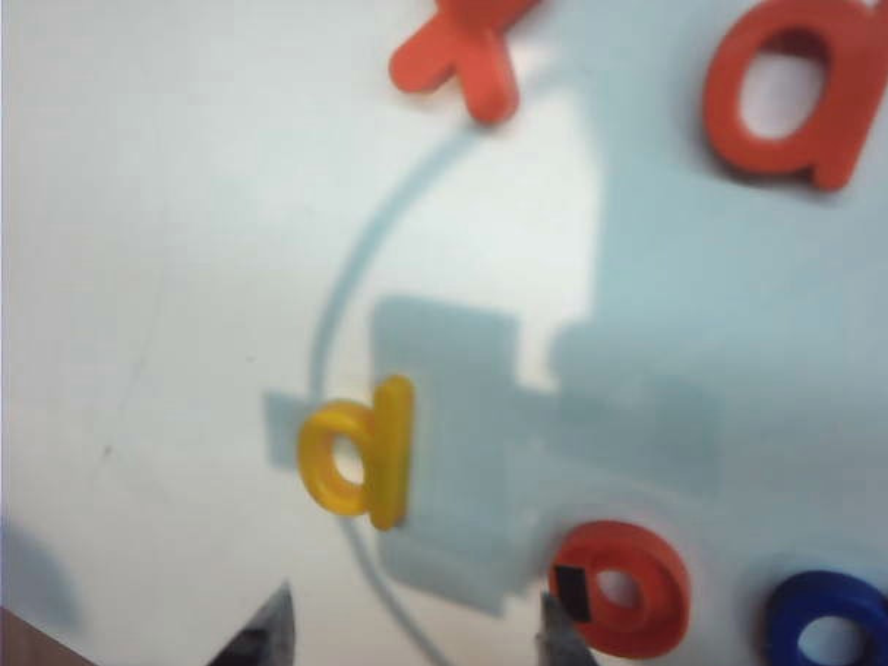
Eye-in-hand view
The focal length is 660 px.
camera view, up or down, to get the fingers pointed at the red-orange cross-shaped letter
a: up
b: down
a: up
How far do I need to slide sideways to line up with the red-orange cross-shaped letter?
Right by 0.6 cm
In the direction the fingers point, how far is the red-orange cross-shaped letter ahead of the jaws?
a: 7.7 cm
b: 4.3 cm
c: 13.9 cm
b: 4.3 cm
